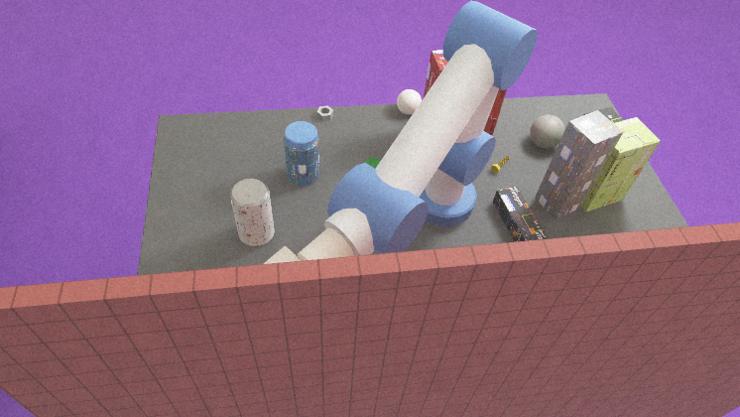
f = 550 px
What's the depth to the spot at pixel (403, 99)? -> 1237 mm
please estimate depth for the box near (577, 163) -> 989 mm
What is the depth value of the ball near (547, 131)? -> 1177 mm
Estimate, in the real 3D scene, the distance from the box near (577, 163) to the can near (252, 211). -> 585 mm
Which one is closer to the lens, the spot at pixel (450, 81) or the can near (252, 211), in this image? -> the spot at pixel (450, 81)
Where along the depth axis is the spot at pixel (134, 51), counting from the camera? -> 2491 mm
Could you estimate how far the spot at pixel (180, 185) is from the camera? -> 1103 mm
